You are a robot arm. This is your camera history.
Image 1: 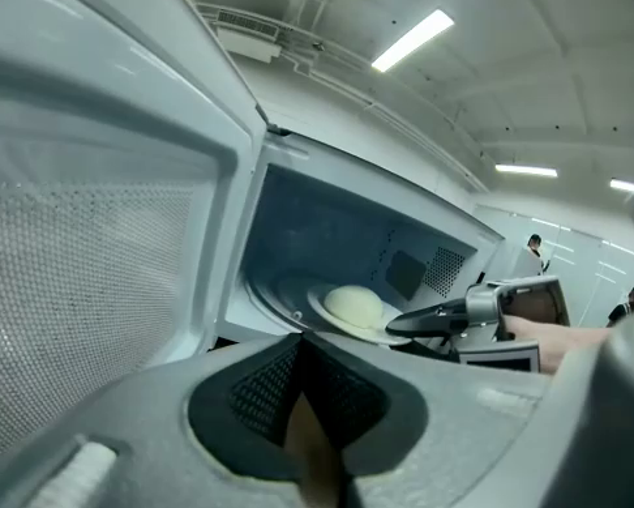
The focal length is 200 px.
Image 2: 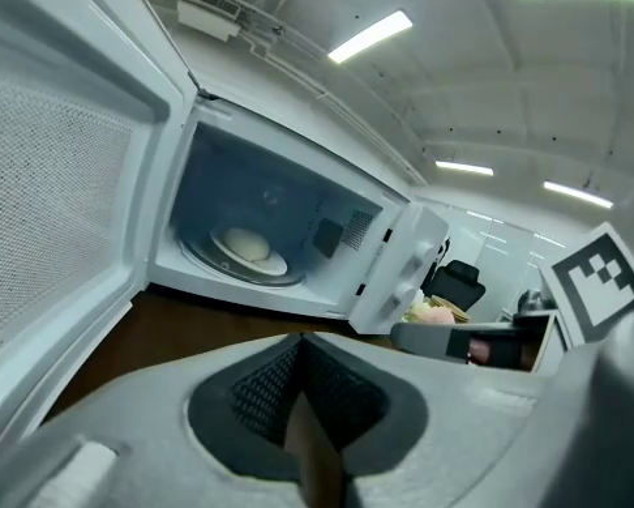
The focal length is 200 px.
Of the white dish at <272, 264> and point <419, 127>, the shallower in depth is the white dish at <272, 264>.
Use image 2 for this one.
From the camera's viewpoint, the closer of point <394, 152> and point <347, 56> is point <347, 56>.
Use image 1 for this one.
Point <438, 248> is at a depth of 299 millimeters.
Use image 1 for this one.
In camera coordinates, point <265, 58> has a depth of 2205 millimeters.
